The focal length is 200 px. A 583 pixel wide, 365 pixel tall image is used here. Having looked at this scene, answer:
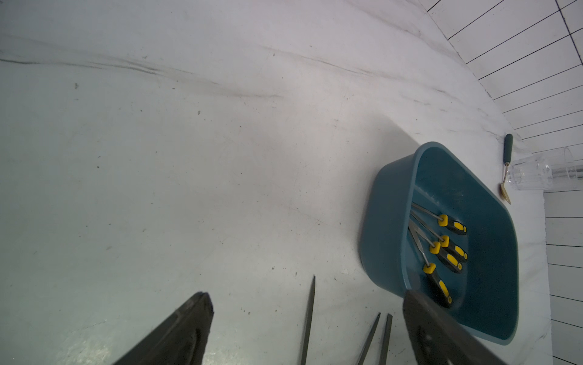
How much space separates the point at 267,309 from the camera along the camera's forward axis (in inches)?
6.96

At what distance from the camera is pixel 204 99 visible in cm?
17.3

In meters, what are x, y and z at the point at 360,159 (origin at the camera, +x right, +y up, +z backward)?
(0.076, 0.027, -0.255)

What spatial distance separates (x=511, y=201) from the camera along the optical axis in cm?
48.7

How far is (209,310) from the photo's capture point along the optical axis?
3.66 inches

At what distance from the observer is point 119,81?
14.6cm

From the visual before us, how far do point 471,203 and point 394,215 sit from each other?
0.186 meters

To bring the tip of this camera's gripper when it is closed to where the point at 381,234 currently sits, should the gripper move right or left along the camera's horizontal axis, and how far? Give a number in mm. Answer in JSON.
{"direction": "right", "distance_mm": 81}

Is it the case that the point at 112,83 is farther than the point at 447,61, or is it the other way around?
the point at 447,61

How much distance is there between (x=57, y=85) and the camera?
0.427 ft

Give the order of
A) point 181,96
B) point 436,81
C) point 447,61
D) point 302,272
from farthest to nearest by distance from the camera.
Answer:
point 447,61
point 436,81
point 302,272
point 181,96

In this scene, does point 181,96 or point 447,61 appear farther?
point 447,61

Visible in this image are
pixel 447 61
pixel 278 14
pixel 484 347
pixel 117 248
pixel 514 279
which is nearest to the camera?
pixel 484 347

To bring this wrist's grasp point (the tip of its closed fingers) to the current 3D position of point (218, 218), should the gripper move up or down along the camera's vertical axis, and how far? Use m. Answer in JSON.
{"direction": "up", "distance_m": 0.024}

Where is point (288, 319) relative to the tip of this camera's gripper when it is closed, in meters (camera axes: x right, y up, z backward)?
(-0.011, -0.064, -0.089)

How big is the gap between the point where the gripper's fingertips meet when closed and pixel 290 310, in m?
0.108

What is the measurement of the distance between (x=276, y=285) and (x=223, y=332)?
50 mm

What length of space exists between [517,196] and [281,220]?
0.646 meters

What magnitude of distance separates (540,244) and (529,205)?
102mm

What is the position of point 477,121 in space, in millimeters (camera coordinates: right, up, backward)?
(393, 128, -452)

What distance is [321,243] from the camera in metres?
0.212

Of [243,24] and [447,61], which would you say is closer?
[243,24]

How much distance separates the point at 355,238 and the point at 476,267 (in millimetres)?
235

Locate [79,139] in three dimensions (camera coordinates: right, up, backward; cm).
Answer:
(-14.3, 2.6, -13.2)

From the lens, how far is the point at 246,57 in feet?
0.649

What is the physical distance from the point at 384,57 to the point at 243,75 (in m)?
0.231

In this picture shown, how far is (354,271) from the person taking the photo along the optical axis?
8.97 inches
